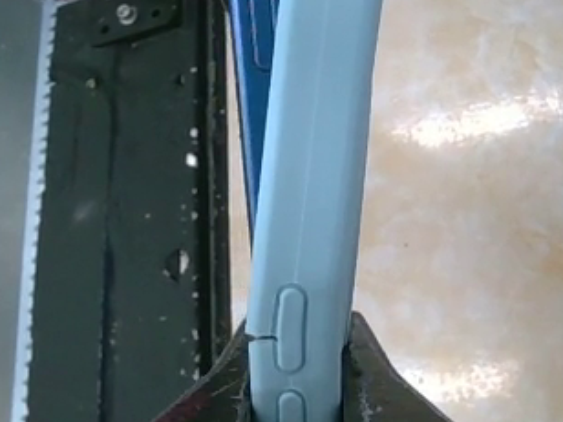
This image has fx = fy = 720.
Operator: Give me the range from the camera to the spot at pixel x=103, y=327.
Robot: Approx. 429 millimetres
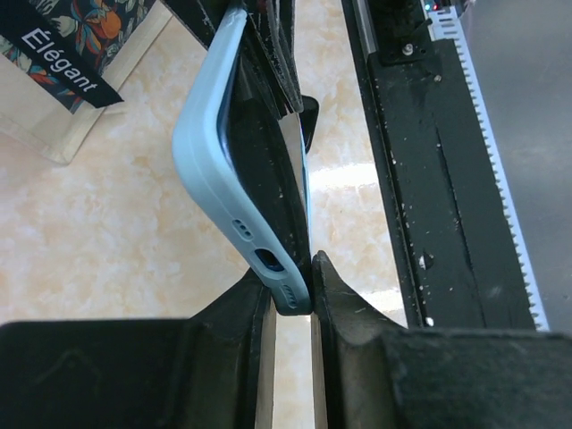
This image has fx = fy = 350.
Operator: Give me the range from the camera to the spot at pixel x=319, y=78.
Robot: Approx. 443 millimetres
